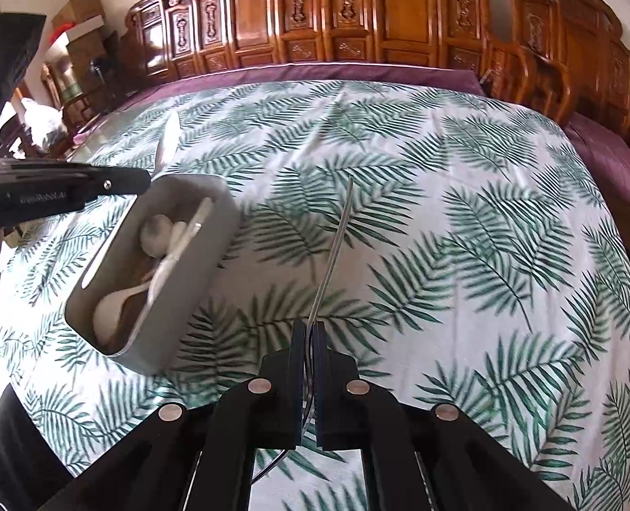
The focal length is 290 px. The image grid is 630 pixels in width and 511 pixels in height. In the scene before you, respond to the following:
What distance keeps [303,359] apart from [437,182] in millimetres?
295

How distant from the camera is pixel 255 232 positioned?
0.299 m

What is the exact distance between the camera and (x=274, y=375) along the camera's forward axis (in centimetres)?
8.6

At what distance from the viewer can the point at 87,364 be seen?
21.8 centimetres

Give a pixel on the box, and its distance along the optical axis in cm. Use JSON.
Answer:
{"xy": [198, 281], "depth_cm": 25.0}

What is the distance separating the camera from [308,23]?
951 millimetres

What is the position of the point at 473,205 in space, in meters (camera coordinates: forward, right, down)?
(0.289, 0.182, -0.058)

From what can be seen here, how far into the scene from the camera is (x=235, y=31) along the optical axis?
3.435ft

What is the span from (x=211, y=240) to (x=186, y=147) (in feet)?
0.970

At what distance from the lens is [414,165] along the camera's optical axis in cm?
33.8

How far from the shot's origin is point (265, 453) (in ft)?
0.554

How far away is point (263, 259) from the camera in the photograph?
27.6 centimetres

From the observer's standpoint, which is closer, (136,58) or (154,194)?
(154,194)

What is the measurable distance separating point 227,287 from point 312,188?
153 millimetres

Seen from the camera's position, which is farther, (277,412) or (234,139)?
(234,139)

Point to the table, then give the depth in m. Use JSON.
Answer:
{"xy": [471, 226], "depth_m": 0.272}

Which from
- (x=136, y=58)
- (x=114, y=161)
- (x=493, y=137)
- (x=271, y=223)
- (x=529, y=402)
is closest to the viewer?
(x=529, y=402)

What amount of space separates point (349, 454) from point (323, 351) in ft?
0.411

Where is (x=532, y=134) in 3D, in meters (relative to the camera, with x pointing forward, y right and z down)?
(0.383, 0.408, -0.227)

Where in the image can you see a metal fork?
(333, 254)
